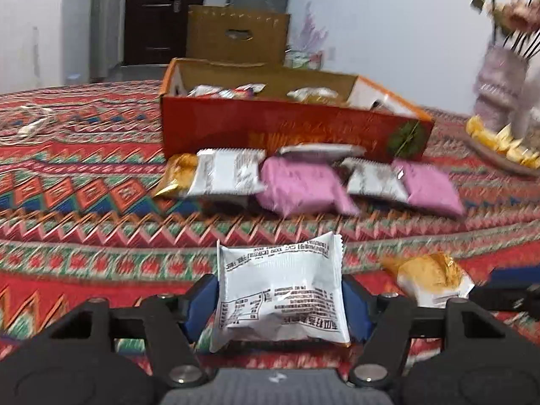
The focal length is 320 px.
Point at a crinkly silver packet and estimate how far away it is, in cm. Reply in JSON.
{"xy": [279, 290], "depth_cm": 14.1}
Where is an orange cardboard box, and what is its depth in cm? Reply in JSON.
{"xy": [293, 124], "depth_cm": 32.0}
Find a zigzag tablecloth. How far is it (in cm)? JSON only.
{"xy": [48, 218], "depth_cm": 20.8}
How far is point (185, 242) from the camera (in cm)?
21.9
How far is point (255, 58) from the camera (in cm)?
113.3
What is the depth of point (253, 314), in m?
0.14
